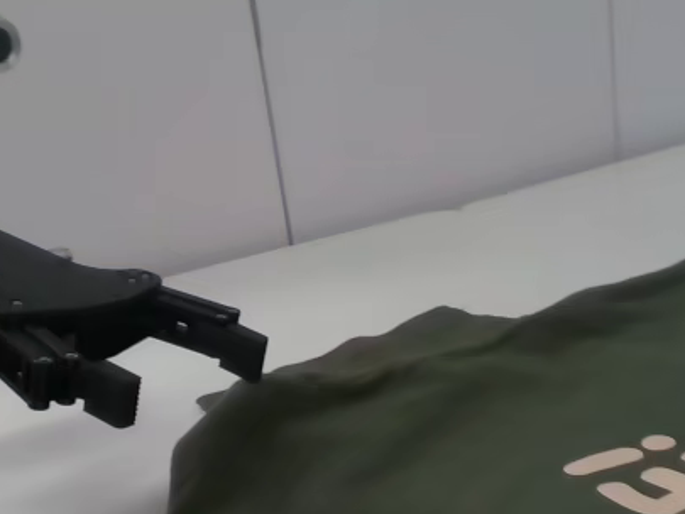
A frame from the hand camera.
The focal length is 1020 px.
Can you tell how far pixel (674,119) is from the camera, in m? 1.116 m
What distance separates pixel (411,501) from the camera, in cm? 42.0 cm
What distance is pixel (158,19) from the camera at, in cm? 86.7 cm
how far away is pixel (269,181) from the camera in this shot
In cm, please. 93.2 cm
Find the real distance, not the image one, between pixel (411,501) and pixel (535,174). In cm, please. 68.0 cm
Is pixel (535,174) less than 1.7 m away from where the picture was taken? yes
